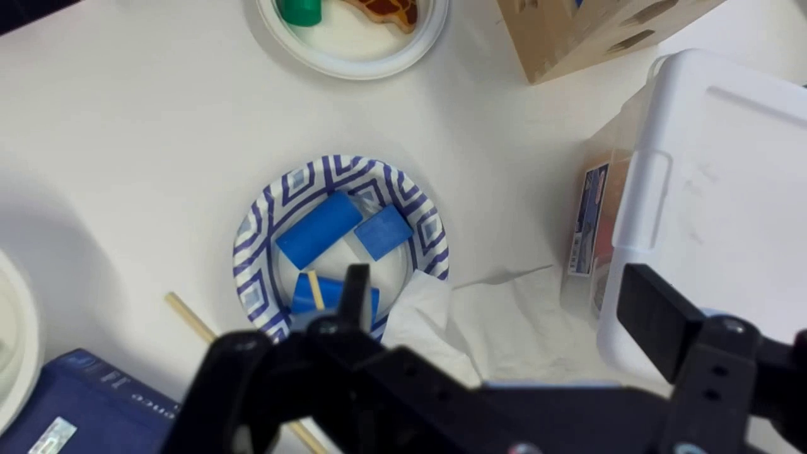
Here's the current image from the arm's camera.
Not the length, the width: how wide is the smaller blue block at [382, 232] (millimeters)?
37 mm
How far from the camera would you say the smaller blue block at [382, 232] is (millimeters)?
352 mm
